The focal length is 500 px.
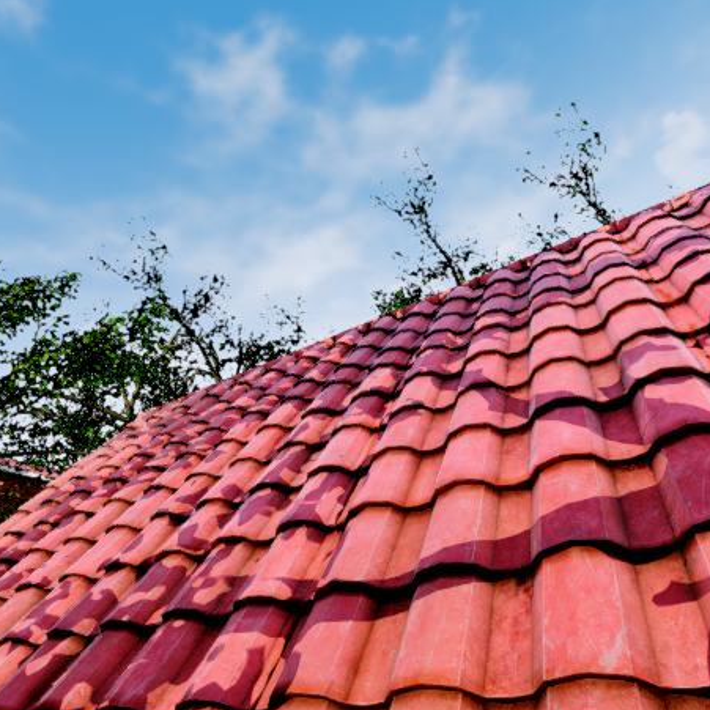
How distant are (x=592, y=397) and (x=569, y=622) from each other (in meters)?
1.38

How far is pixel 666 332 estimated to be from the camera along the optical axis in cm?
267

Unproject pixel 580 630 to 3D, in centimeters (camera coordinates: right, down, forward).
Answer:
(66, 81, 137)

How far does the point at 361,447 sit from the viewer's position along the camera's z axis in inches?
132

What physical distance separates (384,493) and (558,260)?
342 cm

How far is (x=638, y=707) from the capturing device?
1158mm

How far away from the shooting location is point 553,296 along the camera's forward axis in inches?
154

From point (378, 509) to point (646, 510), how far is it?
125 cm

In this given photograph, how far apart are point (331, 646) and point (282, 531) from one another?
3.39 feet

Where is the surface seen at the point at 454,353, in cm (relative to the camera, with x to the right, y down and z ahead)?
(83, 0, 413)

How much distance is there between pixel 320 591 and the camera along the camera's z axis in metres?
2.18

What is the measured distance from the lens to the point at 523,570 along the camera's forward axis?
1.80 m

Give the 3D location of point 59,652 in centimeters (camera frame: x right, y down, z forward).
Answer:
(-166, 169, 285)

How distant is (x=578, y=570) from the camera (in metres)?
1.58

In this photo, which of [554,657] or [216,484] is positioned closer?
[554,657]

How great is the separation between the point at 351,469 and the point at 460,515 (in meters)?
1.12

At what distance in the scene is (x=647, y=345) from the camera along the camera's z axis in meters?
2.58

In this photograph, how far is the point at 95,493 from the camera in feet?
17.0

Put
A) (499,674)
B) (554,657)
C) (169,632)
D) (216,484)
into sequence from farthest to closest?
(216,484), (169,632), (499,674), (554,657)

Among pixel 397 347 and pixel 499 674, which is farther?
pixel 397 347

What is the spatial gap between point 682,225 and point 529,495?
3.18 meters

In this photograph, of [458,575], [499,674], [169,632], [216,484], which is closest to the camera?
[499,674]

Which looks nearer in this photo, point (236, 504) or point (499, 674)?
point (499, 674)
